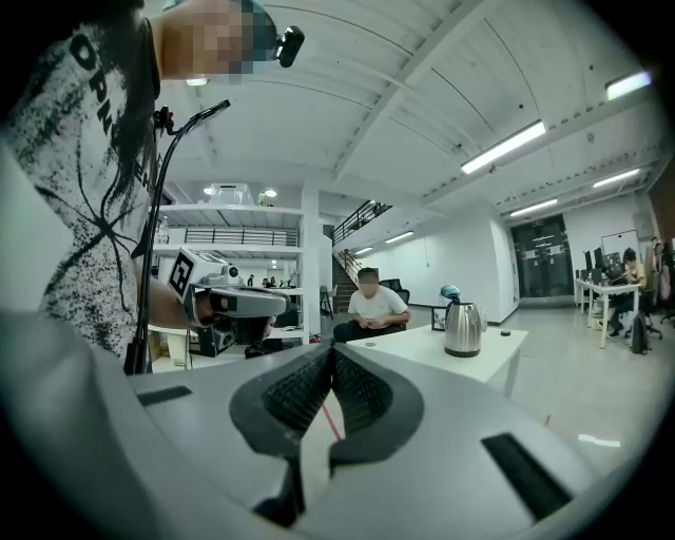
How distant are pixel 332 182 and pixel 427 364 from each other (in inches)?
104.17

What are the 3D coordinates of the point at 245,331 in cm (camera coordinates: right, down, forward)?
(-13.9, 9.8, 21.6)

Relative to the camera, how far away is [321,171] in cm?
236.6

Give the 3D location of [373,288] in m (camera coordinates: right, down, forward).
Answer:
(0.373, 0.203, 1.540)

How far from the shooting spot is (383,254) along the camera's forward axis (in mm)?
6339

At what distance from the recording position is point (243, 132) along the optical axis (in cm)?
147.0

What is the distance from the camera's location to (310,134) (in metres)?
1.68

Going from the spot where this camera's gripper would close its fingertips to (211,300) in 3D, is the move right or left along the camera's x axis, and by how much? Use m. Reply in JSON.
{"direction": "left", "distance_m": 0.161}

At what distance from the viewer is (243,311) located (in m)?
0.17

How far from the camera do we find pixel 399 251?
5509 millimetres

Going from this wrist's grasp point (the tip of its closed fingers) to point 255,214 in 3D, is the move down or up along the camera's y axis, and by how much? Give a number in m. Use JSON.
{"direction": "up", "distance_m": 0.656}

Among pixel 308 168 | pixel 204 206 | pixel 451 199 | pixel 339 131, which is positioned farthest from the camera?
pixel 451 199

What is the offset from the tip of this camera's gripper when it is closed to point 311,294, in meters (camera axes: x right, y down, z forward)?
(-0.312, 0.298, 1.942)

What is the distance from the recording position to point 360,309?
1.60 m

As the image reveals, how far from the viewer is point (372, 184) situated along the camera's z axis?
276.0 cm

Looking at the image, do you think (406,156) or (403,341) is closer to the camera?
(403,341)

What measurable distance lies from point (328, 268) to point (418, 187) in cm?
297.5

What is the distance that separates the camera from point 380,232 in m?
5.18

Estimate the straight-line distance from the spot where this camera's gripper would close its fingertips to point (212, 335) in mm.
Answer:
189

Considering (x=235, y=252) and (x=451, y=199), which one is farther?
(x=451, y=199)

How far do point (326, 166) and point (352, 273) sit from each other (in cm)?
474.3

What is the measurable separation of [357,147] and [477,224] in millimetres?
3356

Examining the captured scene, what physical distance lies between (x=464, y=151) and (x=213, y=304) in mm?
3088

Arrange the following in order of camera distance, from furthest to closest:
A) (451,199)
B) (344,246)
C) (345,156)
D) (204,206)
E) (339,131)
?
1. (344,246)
2. (451,199)
3. (345,156)
4. (339,131)
5. (204,206)

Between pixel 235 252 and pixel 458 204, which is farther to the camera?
pixel 458 204

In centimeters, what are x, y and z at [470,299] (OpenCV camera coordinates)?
(322.4, 74.4, 311.0)

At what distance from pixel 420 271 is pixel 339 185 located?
367.7 cm
